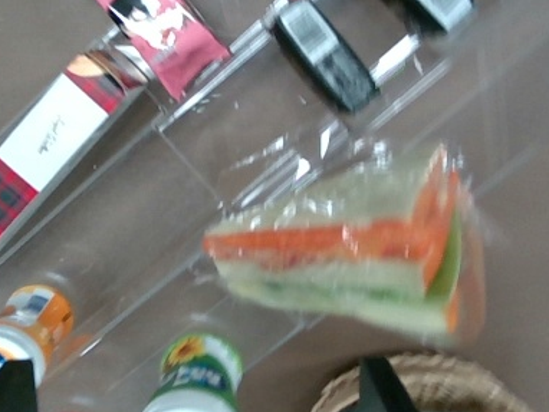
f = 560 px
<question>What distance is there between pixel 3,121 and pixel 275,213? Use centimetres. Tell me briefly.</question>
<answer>About 29.8 cm apart.</answer>
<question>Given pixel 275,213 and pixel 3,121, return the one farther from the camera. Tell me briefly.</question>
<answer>Pixel 3,121 is further.</answer>
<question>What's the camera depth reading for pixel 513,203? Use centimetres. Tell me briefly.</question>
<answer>Roughly 49.0 cm from the viewpoint.</answer>
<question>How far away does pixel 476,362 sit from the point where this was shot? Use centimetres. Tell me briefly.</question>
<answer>Roughly 52.8 cm from the viewpoint.</answer>
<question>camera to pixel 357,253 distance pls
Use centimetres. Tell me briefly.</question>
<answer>It's about 25.2 cm away.</answer>
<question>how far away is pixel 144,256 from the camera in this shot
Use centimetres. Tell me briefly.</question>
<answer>I'd say 49.5 cm.</answer>
